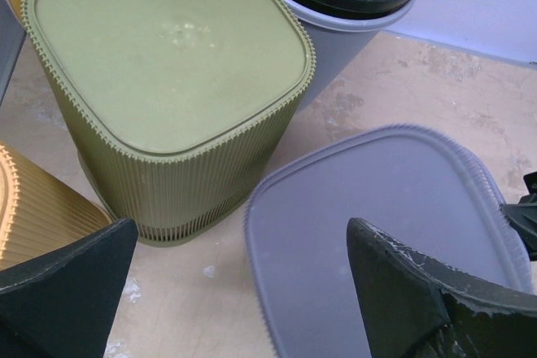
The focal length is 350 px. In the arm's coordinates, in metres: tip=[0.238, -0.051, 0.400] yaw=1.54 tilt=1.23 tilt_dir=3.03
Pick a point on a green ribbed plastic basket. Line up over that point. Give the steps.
Green ribbed plastic basket: at (175, 48)
Where the gripper would land: (188, 281)
Offset right in the picture ~ -0.041 m
Offset up in the picture ~ 0.157 m
Picture right, in the arm's axes = (cos(yaw), sin(yaw)) = (cos(1.54), sin(1.54)) = (0.031, 1.000)
Picture up, in the arm's axes = (-sin(yaw), cos(yaw)) = (-1.000, 0.031)
Move = offset right * picture right + offset up * picture up = -0.041 * (0.031, 1.000) + 0.157 * (-1.000, 0.031) = (-0.158, -0.036) m
New position = tip + move = (0.238, -0.051) + (-0.158, -0.036) = (0.080, -0.087) m
Length of the move = sqrt((-0.158)**2 + (-0.036)**2) = 0.162 m
Lined up before moving (within 0.02 m)? 0.162 >= 0.02, so no
